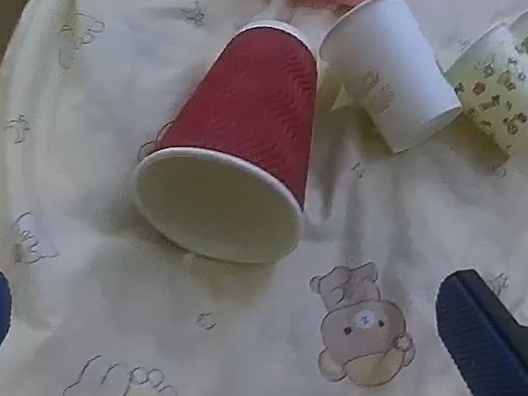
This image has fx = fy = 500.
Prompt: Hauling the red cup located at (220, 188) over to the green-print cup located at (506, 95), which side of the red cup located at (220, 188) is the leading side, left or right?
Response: Right

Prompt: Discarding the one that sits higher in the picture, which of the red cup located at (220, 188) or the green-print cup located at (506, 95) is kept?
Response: The red cup

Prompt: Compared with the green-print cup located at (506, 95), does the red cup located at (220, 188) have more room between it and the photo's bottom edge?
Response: No

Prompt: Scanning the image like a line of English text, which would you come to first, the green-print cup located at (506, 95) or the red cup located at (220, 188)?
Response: The red cup

